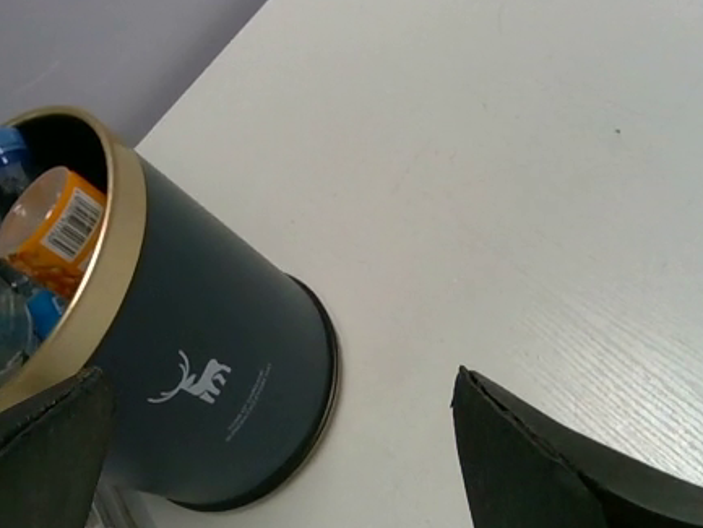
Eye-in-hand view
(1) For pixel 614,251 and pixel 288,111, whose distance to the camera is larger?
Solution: Pixel 288,111.
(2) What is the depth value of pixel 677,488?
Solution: 0.082 m.
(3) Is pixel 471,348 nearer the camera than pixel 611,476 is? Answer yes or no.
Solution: No.
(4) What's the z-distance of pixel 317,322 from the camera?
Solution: 0.547 m.
